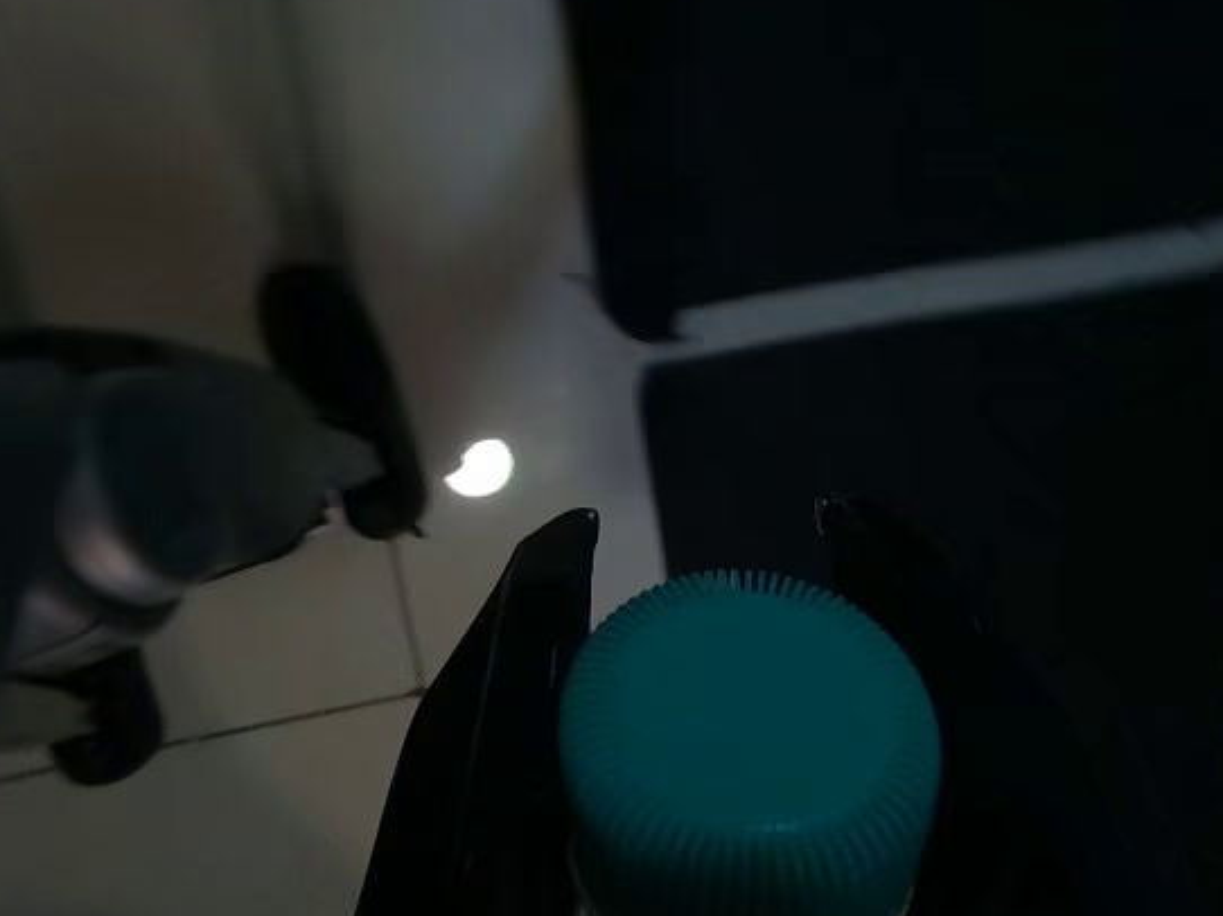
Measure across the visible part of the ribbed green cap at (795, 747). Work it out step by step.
Physical size ~ 2.7 cm
Edges: (560, 747), (937, 747)
Size in pixels = 937 - 560 = 377 px
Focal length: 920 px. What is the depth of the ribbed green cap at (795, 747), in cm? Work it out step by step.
Depth = focal length * physical size / size in pixels = 920 * 2.7 / 377 = 6.6 cm
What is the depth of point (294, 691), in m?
0.627
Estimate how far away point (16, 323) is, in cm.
58.1
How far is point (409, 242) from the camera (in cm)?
60.4
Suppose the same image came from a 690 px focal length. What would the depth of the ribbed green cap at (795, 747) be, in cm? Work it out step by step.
Depth = focal length * physical size / size in pixels = 690 * 2.7 / 377 = 4.9 cm
